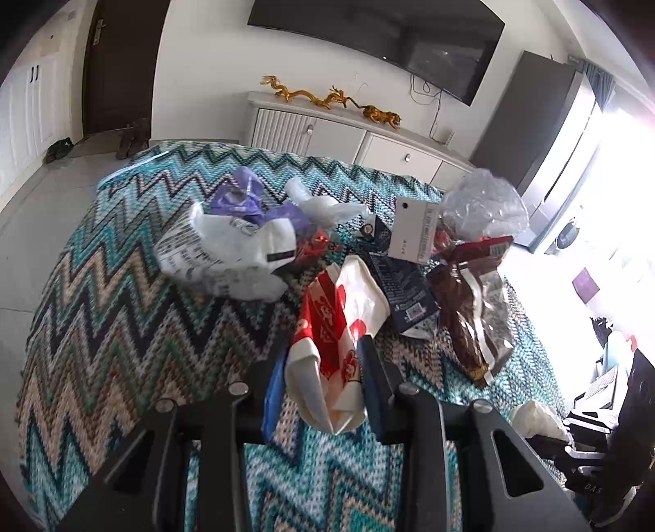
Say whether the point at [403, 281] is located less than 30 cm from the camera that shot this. Yes.
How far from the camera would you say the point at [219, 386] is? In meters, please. 0.138 m.
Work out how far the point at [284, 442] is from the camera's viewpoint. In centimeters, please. 12.7 cm.
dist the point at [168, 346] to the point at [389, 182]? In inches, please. 16.6 in.
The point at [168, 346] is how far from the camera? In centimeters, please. 14.1 cm.
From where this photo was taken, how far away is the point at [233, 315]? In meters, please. 0.175 m.
